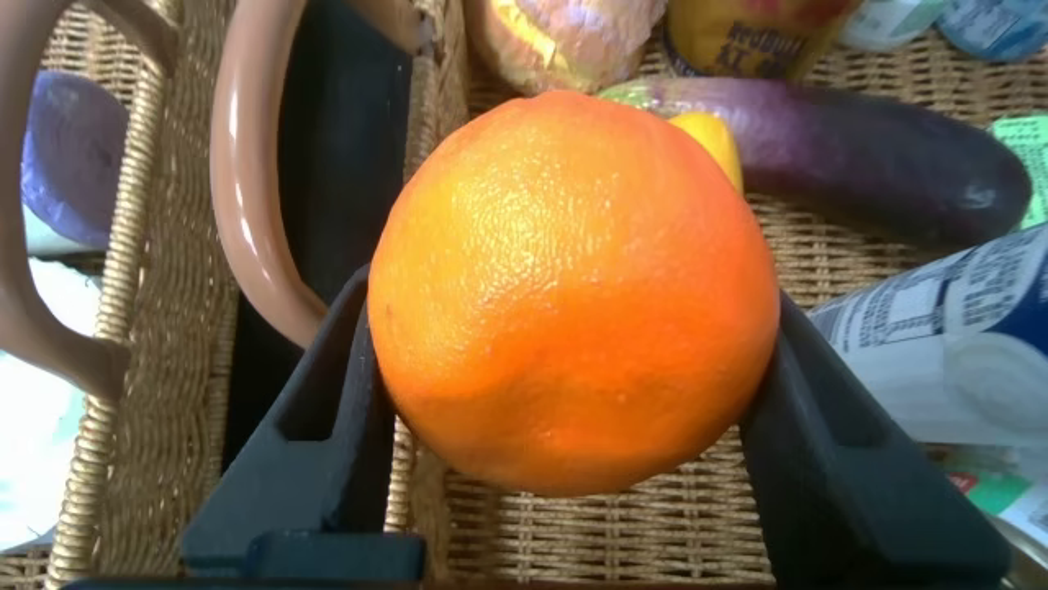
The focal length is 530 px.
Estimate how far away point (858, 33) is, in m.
0.222
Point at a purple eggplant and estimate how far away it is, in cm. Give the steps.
Location: (867, 148)
Opposite edges: (647, 95), (1024, 207)
Apparent size = sqrt((1024 - 647)**2 + (207 - 95)**2) = 393 px
Physical size ~ 13.3 cm
Distance from the camera = focal length * physical size / apparent size = 530 * 13.3 / 393 = 17.9 cm
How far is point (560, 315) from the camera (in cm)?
7.6
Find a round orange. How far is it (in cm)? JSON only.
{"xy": [572, 295], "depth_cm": 7.5}
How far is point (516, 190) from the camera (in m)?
0.078
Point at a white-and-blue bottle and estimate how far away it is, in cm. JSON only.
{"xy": [948, 328], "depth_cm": 12.2}
